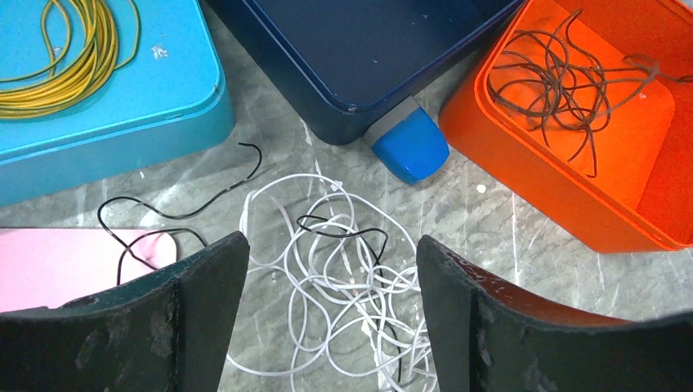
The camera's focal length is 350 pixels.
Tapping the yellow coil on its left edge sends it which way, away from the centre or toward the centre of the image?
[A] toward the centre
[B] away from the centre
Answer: A
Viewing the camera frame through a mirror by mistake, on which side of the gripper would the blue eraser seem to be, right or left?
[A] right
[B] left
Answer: B
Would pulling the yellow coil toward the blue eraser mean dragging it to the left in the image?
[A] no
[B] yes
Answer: A
